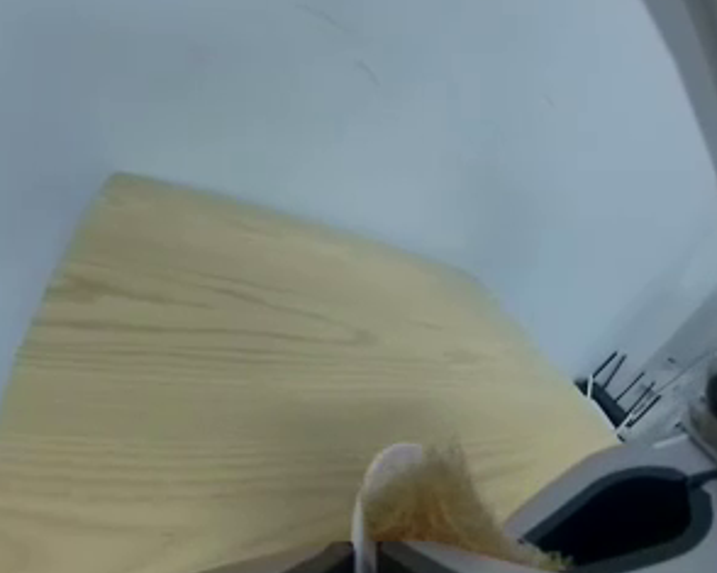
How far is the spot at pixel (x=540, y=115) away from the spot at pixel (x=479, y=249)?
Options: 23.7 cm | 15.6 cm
23.7 cm

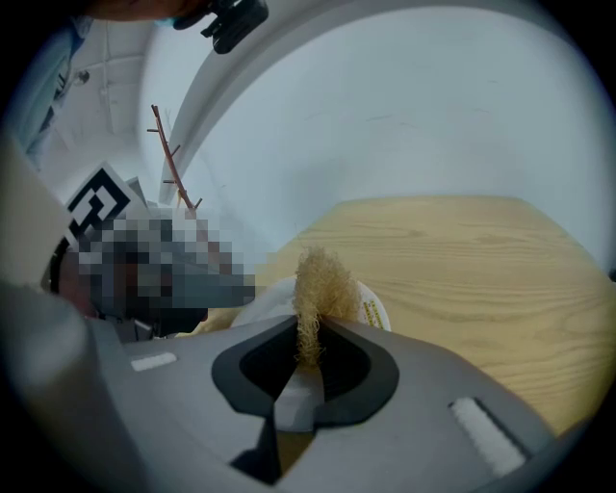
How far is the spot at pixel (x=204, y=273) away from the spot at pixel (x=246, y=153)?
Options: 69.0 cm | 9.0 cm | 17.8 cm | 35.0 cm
69.0 cm

